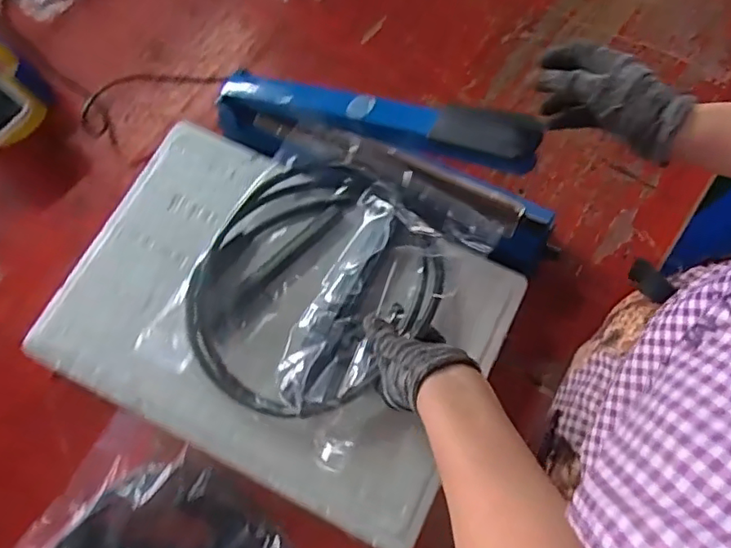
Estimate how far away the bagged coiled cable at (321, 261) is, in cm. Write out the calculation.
Endpoints: (193, 263), (483, 261)
Physical span ≈ 28.4 cm
Apparent span = √((483 - 193)² + (263 - 261)²) = 290 px
Focal length ≈ 580 px
Distance from the camera = focal length × physical span / apparent span = 580 × 28.4 / 290 = 56.8 cm
